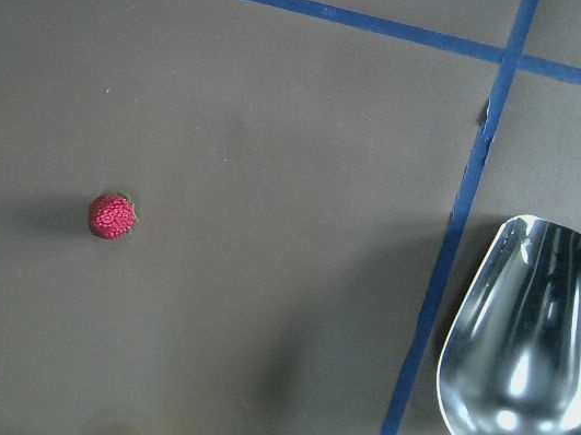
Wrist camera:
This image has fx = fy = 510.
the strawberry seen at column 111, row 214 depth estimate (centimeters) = 34.3
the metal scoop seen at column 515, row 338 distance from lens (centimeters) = 30.2
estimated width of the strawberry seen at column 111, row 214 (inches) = 1.3
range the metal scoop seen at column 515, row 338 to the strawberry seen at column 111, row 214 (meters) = 0.265
